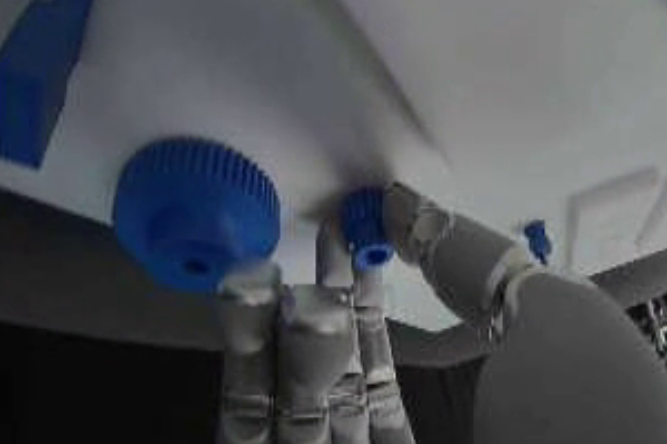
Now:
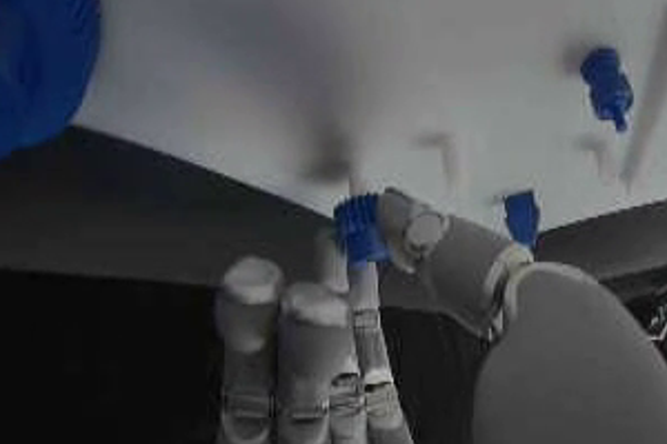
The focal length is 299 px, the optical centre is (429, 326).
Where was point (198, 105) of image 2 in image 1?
[309, 262]
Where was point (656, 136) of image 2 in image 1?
[580, 248]
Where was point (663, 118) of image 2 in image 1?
[581, 240]
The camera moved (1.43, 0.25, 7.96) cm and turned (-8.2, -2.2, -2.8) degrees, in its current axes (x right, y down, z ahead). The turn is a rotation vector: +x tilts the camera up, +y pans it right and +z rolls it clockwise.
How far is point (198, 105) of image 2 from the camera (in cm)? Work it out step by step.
Match in image 1: (309, 262)
Lens distortion: too large to triangulate
Estimated depth ≈ 6.4 cm
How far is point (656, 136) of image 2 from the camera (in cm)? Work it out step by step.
Match in image 1: (580, 248)
Lens distortion: too large to triangulate
Estimated depth ≈ 10.1 cm
